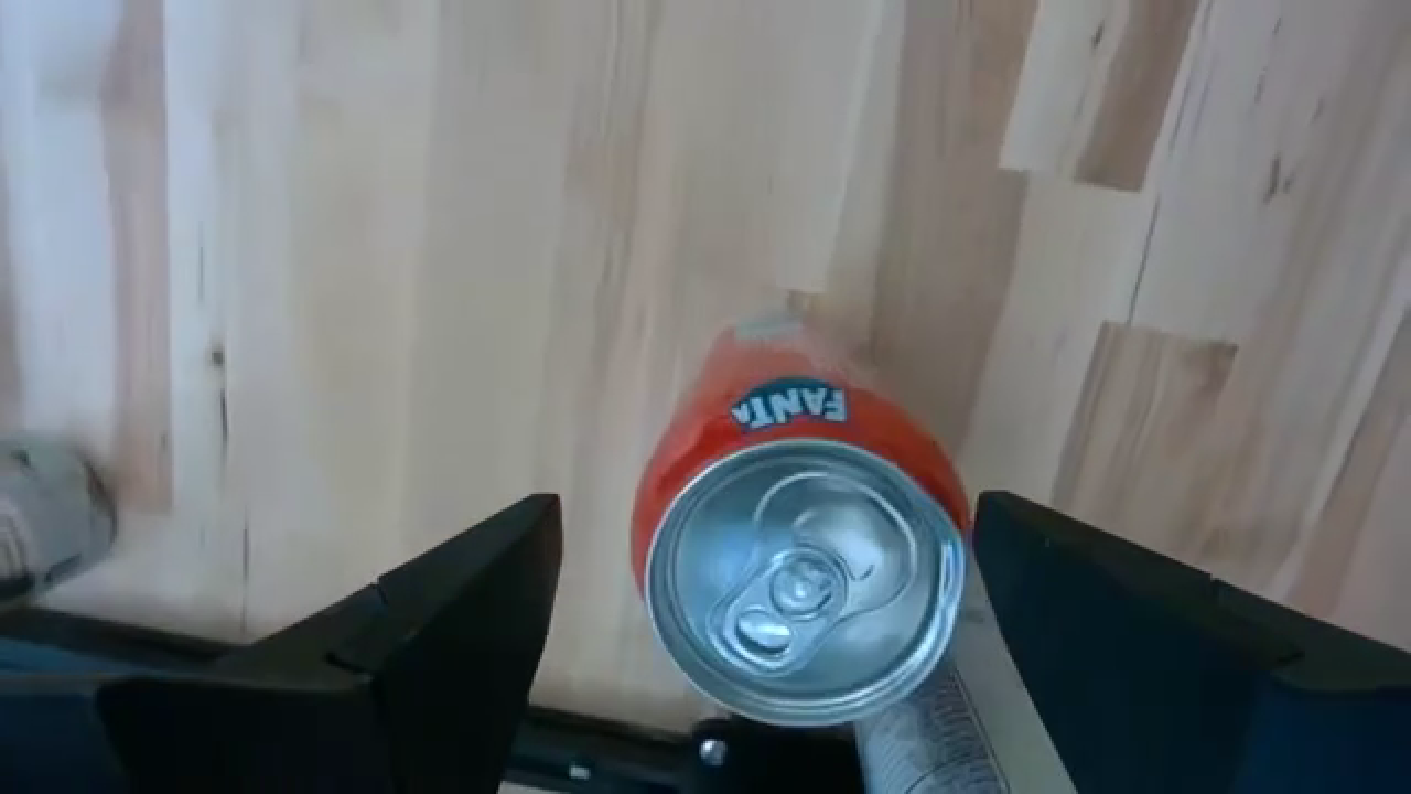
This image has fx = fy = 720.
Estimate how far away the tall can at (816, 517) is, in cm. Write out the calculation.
True size ≈ 6.1 cm
Endpoints: (714, 698), (885, 397)
Size in pixels = sqrt((885 - 714)^2 + (698 - 397)^2) = 346 px
Distance from the camera = focal length * true size / size in pixels = 720 * 6.1 / 346 = 12.7 cm
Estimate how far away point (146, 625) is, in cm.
28.0
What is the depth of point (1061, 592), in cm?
8.4
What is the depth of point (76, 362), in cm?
25.5
